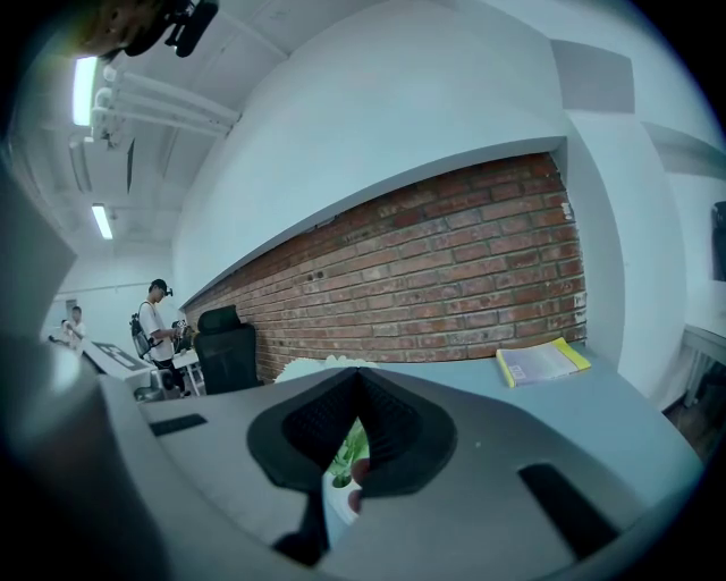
Ranking the point at [500, 247] and the point at [264, 301] by depth, the farther comes out as the point at [264, 301].
The point at [500, 247] and the point at [446, 296] are 25.1 centimetres apart.
The distance from the camera to the point at [279, 171] comes out to 72.4 centimetres.
Straight-line distance, the point at [437, 241] to the point at [459, 191]: 19.9 centimetres.
The point at [428, 202] has a depth from the camera of 56.4 centimetres.
The point at [437, 241] lies at roughly 56.8 centimetres from the camera.
Along the camera's viewing axis, the point at [459, 191] is 50.7 centimetres out.
